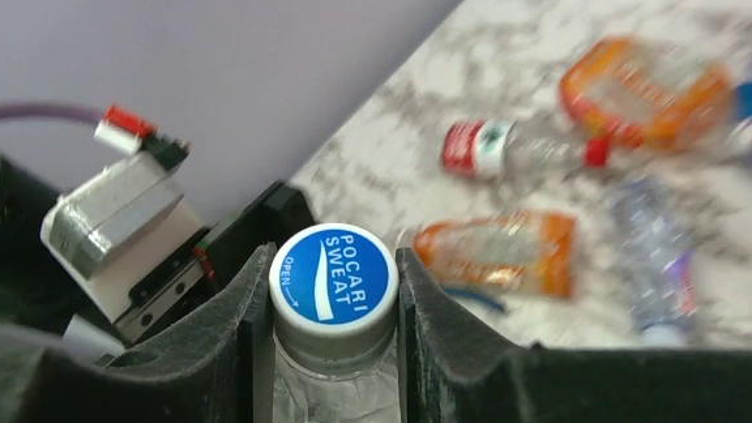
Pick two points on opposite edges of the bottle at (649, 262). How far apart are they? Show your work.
True size ≈ 6.3 cm
Opposite edges: (619, 266), (691, 258)
Apparent size = √((691 - 619)² + (266 - 258)²) = 72 px
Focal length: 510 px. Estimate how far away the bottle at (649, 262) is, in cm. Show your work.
Depth = focal length × true size / apparent size = 510 × 6.3 / 72 = 44.6 cm
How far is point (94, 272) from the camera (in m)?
0.193
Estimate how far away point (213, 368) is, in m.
0.074
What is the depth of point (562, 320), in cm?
50.5
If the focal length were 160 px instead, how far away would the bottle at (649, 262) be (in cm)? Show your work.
Depth = focal length × true size / apparent size = 160 × 6.3 / 72 = 14.0 cm
